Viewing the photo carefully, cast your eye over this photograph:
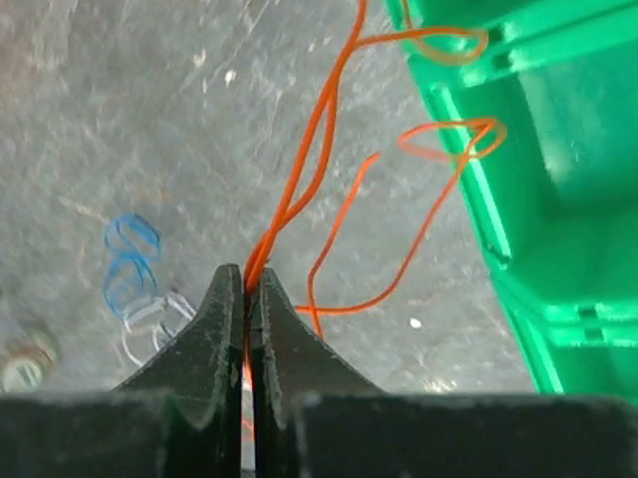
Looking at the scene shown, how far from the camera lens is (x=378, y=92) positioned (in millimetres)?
340

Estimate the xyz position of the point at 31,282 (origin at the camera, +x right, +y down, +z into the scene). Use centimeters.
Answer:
(-32.2, 4.9, 65.6)

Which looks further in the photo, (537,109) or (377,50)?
(377,50)

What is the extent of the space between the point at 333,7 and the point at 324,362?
0.275 m

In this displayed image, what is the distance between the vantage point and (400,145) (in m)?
0.352

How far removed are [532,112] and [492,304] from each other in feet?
0.415

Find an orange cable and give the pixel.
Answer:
(358, 35)

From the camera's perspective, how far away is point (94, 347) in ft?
2.171

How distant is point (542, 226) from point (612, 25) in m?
0.135

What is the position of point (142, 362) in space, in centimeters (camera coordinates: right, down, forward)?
(-18.4, 12.8, 62.5)

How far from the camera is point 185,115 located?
0.416 metres

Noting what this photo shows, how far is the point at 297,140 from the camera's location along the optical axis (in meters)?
0.383

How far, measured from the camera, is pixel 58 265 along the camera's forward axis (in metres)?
0.607

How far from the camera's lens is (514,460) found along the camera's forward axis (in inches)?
1.33

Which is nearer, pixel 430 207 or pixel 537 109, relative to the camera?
pixel 537 109

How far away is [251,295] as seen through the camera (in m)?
0.127

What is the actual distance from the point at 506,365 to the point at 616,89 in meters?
0.189

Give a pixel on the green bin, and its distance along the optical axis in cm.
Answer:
(632, 237), 28.6 cm

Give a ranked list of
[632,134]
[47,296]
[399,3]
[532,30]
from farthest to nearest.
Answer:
[47,296] → [632,134] → [399,3] → [532,30]
